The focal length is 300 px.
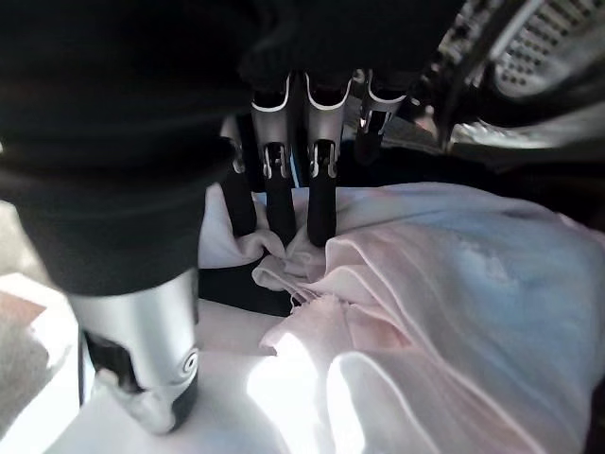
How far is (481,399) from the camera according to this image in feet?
0.31

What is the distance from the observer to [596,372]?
101mm

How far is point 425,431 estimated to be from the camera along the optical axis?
0.09m

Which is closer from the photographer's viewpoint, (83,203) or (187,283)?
(83,203)

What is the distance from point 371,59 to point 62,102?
0.06m

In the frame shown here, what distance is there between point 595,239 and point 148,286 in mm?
165

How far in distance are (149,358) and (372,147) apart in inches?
4.46

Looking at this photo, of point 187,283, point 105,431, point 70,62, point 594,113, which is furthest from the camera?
point 594,113

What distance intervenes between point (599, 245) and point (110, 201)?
16.9 centimetres

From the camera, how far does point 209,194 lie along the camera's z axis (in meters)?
0.13

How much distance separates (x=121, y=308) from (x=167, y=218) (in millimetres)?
25

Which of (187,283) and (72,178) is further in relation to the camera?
(187,283)

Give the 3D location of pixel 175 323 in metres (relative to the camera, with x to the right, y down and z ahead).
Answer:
(-0.028, 0.020, 0.073)

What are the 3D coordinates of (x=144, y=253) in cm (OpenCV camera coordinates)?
(-2.9, 0.3, 6.0)

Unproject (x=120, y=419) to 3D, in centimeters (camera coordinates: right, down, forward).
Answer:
(-6.3, 6.7, 11.3)

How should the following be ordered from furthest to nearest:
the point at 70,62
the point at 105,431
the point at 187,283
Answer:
the point at 105,431 → the point at 187,283 → the point at 70,62

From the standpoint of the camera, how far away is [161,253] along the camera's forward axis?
0.06 m

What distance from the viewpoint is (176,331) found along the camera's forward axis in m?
0.07

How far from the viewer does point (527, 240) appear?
12.2 cm

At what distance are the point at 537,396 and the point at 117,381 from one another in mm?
126

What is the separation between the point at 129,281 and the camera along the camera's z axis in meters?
0.06

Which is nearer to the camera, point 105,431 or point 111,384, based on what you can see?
point 111,384

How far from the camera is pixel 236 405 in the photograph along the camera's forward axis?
112 millimetres
